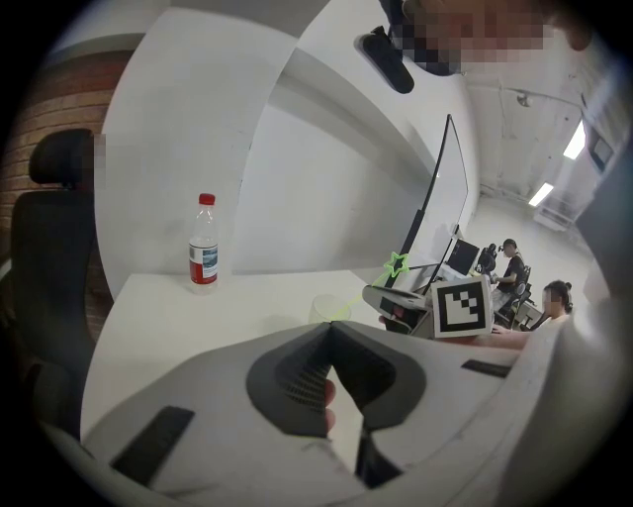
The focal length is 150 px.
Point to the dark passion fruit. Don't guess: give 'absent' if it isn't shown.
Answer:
absent
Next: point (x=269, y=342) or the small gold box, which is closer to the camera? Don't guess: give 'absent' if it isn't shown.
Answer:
absent
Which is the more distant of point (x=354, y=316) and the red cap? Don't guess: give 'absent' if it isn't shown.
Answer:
point (x=354, y=316)
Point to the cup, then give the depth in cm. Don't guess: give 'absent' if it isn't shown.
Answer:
(x=326, y=309), 33.0 centimeters
